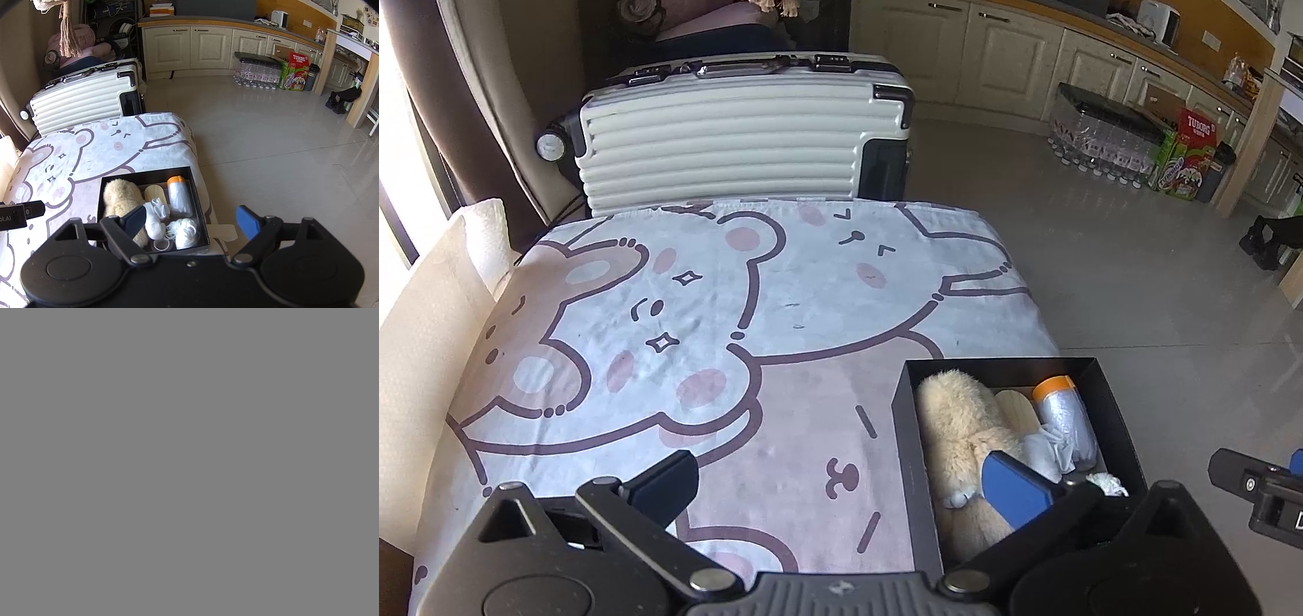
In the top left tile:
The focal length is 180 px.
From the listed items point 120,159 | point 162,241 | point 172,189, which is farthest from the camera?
point 120,159

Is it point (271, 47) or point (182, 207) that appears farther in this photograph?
point (271, 47)

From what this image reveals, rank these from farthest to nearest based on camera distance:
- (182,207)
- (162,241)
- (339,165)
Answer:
(339,165) → (182,207) → (162,241)

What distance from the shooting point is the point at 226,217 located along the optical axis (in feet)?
1.83

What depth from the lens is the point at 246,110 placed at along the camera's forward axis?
40.31 inches

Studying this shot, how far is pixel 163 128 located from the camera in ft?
1.90

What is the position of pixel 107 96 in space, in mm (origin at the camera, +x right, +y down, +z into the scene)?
(-312, -245, 550)

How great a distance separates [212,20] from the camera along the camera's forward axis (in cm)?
101.2

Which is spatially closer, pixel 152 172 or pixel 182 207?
pixel 182 207

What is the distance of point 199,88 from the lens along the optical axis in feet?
3.96

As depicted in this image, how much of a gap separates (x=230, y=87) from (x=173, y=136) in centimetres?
92.8

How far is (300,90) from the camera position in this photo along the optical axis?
4.437ft

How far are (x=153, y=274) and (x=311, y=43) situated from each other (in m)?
2.12

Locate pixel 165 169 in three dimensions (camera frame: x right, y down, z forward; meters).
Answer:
(-0.060, 0.012, 0.375)

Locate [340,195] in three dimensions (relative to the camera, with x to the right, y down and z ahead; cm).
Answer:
(70.1, 14.8, 60.5)

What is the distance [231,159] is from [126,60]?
2.061ft

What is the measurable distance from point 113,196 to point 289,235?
31.7 cm

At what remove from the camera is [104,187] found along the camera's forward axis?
33.9cm

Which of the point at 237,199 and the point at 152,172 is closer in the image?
the point at 152,172

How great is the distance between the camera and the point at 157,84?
1264 millimetres

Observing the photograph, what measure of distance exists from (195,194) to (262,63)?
1.26 metres

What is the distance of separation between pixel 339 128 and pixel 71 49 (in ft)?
5.36

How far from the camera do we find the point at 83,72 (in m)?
0.51
